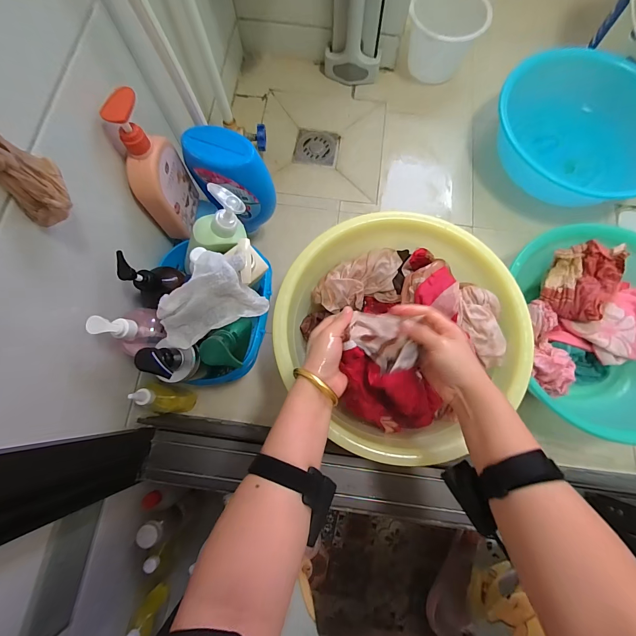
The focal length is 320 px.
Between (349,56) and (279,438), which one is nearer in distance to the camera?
(279,438)

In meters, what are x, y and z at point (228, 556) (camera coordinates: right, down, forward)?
(-0.075, 0.199, 0.268)

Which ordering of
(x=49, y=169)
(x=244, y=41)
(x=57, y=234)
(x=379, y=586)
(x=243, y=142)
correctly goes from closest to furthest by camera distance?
1. (x=49, y=169)
2. (x=57, y=234)
3. (x=243, y=142)
4. (x=379, y=586)
5. (x=244, y=41)

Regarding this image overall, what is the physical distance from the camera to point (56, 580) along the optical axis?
1.353 feet

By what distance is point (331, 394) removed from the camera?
368mm

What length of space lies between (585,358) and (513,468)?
1.552 ft

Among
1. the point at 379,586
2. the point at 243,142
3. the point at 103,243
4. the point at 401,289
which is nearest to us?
the point at 103,243

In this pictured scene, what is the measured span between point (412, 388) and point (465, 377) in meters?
0.085

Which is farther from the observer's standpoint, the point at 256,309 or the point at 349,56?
the point at 349,56

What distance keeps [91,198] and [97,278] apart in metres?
0.098

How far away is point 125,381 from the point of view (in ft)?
1.591

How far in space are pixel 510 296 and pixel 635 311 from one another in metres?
0.300

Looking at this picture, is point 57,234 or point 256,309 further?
point 256,309

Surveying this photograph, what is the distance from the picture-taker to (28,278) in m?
0.319

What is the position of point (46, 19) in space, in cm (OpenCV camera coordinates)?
(-29.7, -32.6, 35.1)

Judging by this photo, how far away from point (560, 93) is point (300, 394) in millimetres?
854

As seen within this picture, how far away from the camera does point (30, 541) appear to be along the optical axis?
361 millimetres

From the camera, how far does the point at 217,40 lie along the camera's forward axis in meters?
0.678

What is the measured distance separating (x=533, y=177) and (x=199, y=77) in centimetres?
71.6

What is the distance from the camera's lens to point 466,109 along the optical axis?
78.9 centimetres

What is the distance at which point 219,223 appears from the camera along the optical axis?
0.468m

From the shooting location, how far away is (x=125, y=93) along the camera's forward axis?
15.30 inches

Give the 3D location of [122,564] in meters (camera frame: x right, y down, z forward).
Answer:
(-0.349, 0.441, 0.573)
